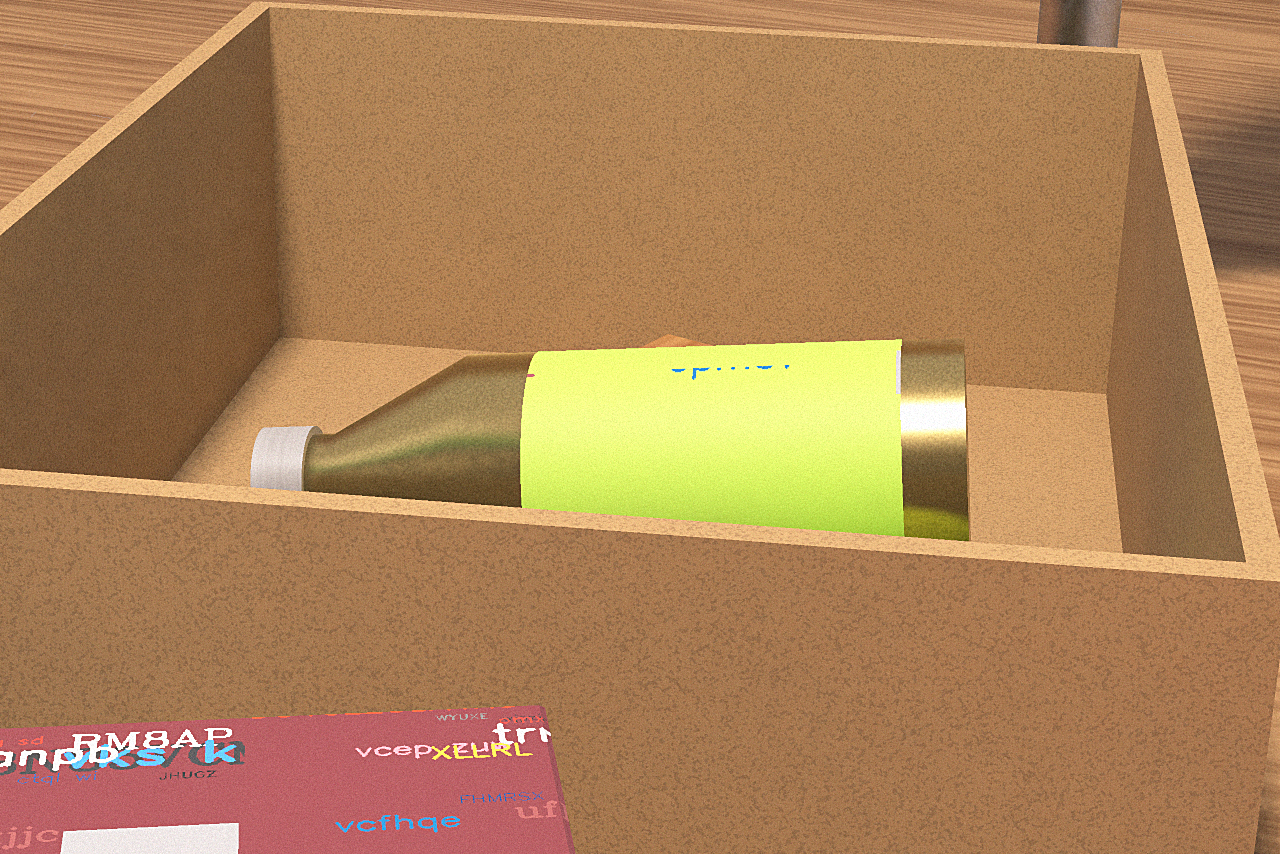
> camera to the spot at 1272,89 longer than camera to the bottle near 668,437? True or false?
true
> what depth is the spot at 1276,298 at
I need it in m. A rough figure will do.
0.97 m
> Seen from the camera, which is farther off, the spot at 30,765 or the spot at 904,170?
the spot at 904,170
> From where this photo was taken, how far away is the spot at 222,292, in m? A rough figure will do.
0.82 m
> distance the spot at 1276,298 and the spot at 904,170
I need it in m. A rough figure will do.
0.20 m
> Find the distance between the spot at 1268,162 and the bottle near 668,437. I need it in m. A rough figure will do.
0.61 m
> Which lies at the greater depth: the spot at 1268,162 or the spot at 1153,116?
the spot at 1268,162
